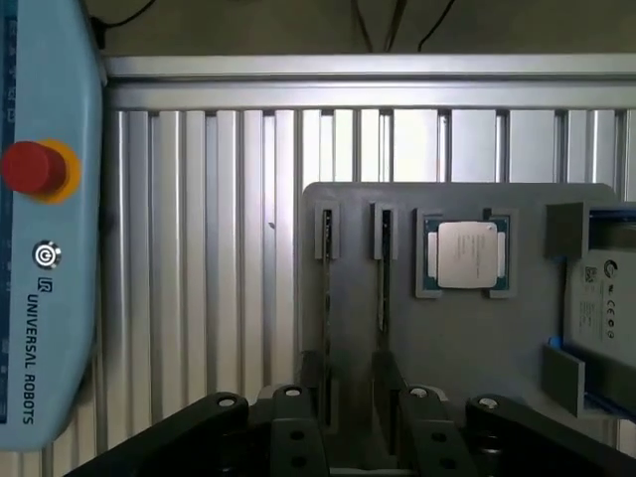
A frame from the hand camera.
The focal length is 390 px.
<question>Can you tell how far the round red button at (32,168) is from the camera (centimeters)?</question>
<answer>about 20.9 cm</answer>
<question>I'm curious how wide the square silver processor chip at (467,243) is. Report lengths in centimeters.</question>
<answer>about 3.8 cm</answer>
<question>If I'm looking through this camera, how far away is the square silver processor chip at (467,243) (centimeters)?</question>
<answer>about 24.6 cm</answer>
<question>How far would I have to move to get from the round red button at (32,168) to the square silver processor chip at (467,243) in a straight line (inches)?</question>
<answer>about 10.0 in</answer>
